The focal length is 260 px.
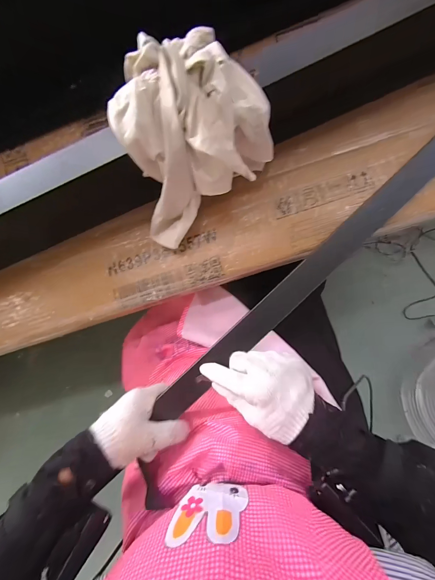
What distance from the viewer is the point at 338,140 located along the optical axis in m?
0.374

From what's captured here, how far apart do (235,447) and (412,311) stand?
1.148 meters

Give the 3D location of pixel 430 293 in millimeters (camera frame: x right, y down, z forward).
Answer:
(898, 16, 1115)

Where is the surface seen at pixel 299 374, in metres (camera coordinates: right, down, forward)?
(0.093, 0.096, 0.299)

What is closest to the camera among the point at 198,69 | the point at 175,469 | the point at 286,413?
the point at 198,69

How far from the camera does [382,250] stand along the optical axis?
112.7 centimetres

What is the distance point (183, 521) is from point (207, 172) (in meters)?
0.325

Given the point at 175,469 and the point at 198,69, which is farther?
the point at 175,469

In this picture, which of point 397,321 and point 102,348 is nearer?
point 397,321

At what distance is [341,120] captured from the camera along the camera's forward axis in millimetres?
372

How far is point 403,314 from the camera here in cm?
111.5

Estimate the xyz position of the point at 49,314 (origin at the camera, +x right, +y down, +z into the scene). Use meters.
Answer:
(-0.253, 0.037, 0.399)

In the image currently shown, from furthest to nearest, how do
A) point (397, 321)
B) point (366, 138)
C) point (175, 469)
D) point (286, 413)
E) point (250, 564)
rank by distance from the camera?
point (397, 321) → point (366, 138) → point (175, 469) → point (286, 413) → point (250, 564)

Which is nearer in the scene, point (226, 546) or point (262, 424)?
point (226, 546)

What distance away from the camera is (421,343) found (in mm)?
1069

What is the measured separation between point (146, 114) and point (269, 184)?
19.2 centimetres

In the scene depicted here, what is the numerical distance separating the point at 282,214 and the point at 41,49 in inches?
20.06

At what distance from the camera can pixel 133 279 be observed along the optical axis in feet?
1.261

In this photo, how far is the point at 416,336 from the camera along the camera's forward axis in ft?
3.542

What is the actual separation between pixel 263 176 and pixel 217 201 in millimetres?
74

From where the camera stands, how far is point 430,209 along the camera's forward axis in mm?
356

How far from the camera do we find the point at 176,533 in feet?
0.669

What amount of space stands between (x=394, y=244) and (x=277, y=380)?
111.8 centimetres
